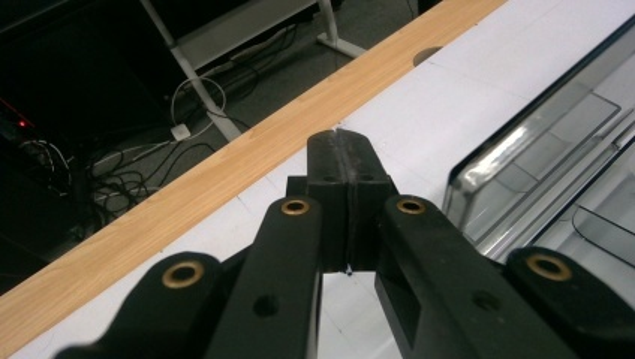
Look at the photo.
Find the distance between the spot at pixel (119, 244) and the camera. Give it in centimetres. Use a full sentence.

The spot at pixel (119, 244) lies at roughly 32.3 cm from the camera.

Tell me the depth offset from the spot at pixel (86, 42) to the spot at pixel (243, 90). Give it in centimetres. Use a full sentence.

How much farther the spot at pixel (243, 90) is than the spot at pixel (86, 42) from the camera: 49.4 cm.

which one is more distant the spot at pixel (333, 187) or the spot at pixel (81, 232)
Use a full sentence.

Of the two, the spot at pixel (333, 187) and the spot at pixel (81, 232), the farther is the spot at pixel (81, 232).

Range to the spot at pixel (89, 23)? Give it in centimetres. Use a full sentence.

The spot at pixel (89, 23) appears at a camera distance of 113.3 cm.

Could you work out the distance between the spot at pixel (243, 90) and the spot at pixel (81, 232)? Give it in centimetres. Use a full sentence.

Measured point to point, the spot at pixel (243, 90) and the spot at pixel (81, 232) are 95.8 cm apart.

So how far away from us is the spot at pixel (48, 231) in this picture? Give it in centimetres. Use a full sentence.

In this image, the depth of the spot at pixel (48, 231) is roughly 119.3 cm.

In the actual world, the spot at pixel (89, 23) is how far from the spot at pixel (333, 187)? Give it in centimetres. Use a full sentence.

As the crow flies, the spot at pixel (89, 23) to the spot at pixel (333, 187) is 143.5 cm.

